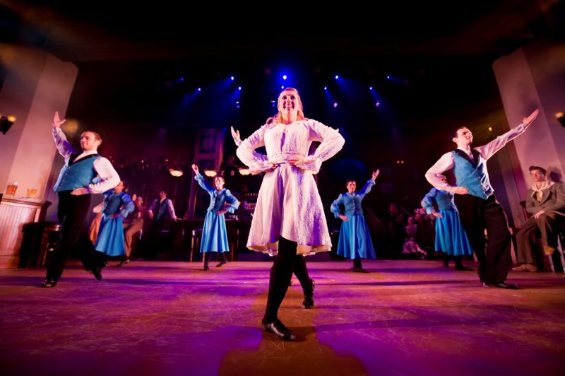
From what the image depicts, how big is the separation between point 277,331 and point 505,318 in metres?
1.62

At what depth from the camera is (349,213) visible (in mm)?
5055

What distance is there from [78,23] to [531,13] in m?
9.65

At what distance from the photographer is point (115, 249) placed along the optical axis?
514 cm

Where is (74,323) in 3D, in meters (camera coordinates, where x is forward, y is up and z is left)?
(1.46, -0.85, 1.31)

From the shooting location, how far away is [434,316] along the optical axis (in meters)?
1.66

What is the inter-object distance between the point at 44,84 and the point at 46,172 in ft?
7.07

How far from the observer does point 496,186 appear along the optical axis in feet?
22.7

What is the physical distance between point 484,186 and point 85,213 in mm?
4895

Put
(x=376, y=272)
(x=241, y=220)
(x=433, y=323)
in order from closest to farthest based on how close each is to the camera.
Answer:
(x=433, y=323) → (x=376, y=272) → (x=241, y=220)

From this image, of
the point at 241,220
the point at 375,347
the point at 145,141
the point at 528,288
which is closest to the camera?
the point at 375,347

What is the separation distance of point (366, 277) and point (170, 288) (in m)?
2.91

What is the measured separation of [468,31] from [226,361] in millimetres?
7279

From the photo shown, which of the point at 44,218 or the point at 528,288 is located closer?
the point at 528,288

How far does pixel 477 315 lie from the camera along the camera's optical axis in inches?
66.1

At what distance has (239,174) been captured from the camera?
11484 mm

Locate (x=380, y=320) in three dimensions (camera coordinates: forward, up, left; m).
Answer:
(1.59, -0.91, -0.67)

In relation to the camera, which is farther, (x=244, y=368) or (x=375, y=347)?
(x=375, y=347)

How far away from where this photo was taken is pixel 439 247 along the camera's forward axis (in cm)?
538

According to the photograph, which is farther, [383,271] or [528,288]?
[383,271]

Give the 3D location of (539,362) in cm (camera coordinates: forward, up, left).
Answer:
(99, -74, -110)

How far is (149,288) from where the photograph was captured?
269 centimetres

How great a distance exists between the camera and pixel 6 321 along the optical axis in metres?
1.46
